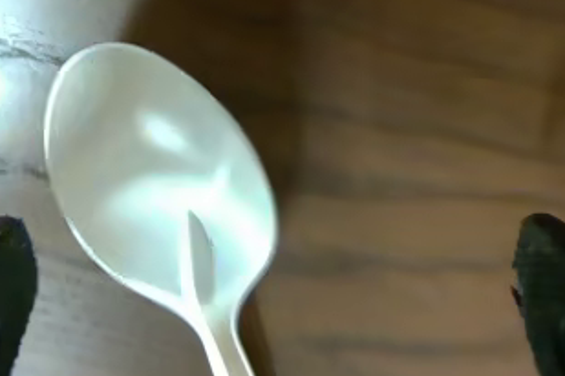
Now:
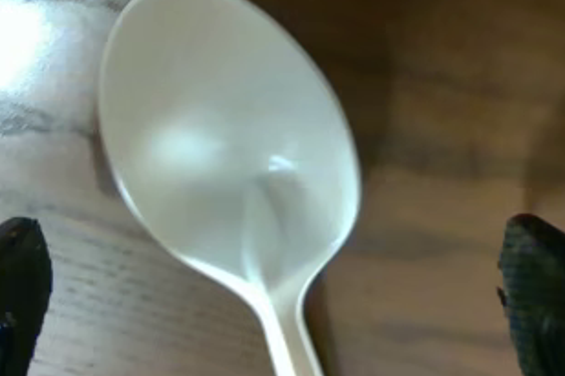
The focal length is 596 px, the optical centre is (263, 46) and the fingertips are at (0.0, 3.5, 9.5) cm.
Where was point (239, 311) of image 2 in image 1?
[180, 331]
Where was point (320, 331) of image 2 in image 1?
[255, 346]
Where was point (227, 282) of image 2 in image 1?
[167, 303]
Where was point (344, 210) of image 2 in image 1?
[265, 233]
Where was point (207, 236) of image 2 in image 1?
[147, 261]
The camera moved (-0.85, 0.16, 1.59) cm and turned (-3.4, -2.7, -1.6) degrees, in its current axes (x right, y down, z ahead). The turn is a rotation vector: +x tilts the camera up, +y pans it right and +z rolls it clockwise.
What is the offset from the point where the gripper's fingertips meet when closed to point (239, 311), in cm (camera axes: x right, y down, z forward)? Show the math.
Match in image 1: (180, 331)
Lens distortion: small
With the camera's turn undone = (180, 331) rotated by (3.4, 2.7, 1.6) degrees = (203, 285)
Disparity in x = 203 − 239 = -36 px
Pixels from centre = 203 − 263 = -60 px
Depth = (focal length × move right − pixels from centre × move ahead) ÷ disparity = (596 × (-0.85) − (-60) × 1.59) ÷ (-36) = (-506.6 − (-95.4)) ÷ (-36) = -411.2 ÷ (-36) = 11.4 cm
Right of the camera = (x − centre x) × depth ÷ focal length = (239 − 263) × 11.4 ÷ 596 = -0.5 cm
Down from the camera = (y − centre y) × depth ÷ focal length = (311 − 46) × 11.4 ÷ 596 = 5.1 cm
Offset = (right, down, depth) − fingertips = (-0.5, 5.1, 11.4) − (0.0, 3.5, 9.5) = (-0.5, 1.6, 1.9) cm
Between the fingers? no
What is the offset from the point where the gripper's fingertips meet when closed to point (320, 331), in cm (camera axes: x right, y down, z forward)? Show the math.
Match in image 1: (255, 346)
Lens distortion: small
With the camera's turn undone = (255, 346) rotated by (3.4, 2.7, 1.6) degrees = (275, 303)
Disparity in x = 275 − 320 = -45 px
Pixels from centre = 275 − 263 = 12 px
Depth = (focal length × move right − pixels from centre × move ahead) ÷ disparity = (596 × (-0.85) − 12 × 1.59) ÷ (-45) = (-506.6 − 19.08) ÷ (-45) = -525.68 ÷ (-45) = 11.7 cm
Right of the camera = (x − centre x) × depth ÷ focal length = (320 − 263) × 11.7 ÷ 596 = 1.1 cm
Down from the camera = (y − centre y) × depth ÷ focal length = (331 − 46) × 11.7 ÷ 596 = 5.6 cm
Offset = (right, down, depth) − fingertips = (1.1, 5.6, 11.7) − (0.0, 3.5, 9.5) = (1.1, 2.1, 2.2) cm
Between the fingers? no
